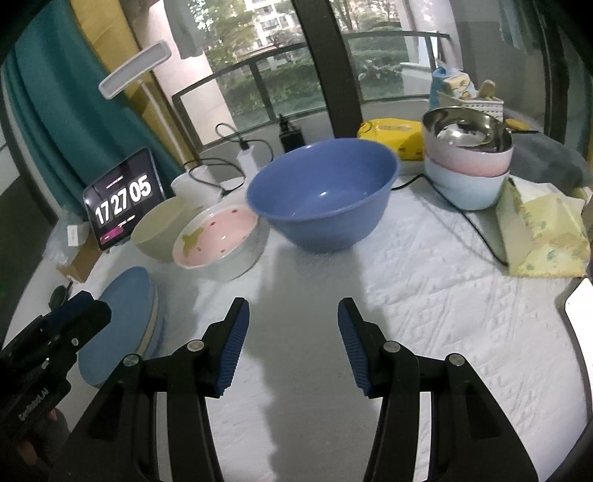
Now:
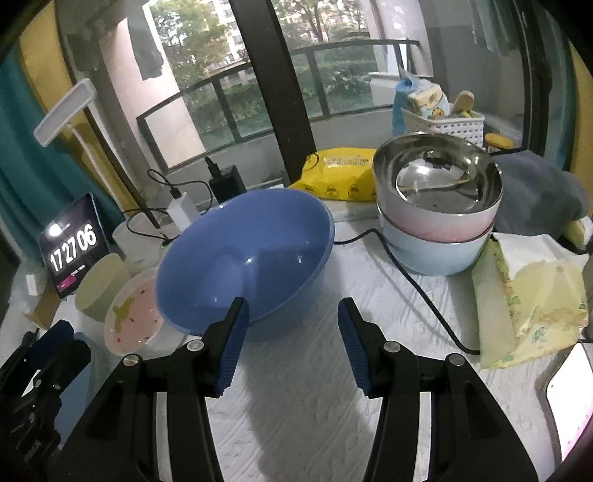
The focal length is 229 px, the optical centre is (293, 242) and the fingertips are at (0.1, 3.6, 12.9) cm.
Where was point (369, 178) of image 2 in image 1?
[414, 140]
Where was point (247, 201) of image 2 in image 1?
[321, 147]
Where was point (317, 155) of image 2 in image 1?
[370, 123]
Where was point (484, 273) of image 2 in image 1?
[504, 206]
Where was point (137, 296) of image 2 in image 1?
[206, 227]
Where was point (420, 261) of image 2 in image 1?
[456, 196]
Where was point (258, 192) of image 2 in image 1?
[330, 141]
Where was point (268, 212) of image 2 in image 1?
[340, 154]
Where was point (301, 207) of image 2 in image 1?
[368, 152]
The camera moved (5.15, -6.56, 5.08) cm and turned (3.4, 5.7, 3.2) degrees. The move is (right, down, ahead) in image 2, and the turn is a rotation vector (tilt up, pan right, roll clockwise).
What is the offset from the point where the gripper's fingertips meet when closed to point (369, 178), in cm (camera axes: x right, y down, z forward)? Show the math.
Same point in image 1: (414, 140)
Lens distortion: too large to triangulate
Depth ≈ 25.8 cm
Right of the camera ≈ 9.2 cm
Down from the camera ≈ -7.7 cm
Offset = (right, down, depth) − fingertips = (9.2, -7.7, 25.8) − (0.1, 3.6, 12.9) = (9.1, -11.3, 12.9) cm
If I closed now, would that point be between the fingertips? no
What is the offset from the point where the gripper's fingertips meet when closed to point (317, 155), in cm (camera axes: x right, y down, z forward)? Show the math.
Same point in image 1: (370, 123)
Lens distortion: too large to triangulate
Depth ≈ 31.0 cm
Right of the camera ≈ 3.4 cm
Down from the camera ≈ -12.4 cm
Offset = (right, down, depth) − fingertips = (3.4, -12.4, 31.0) − (0.1, 3.6, 12.9) = (3.3, -16.0, 18.1) cm
If I closed now, would that point be between the fingertips? no
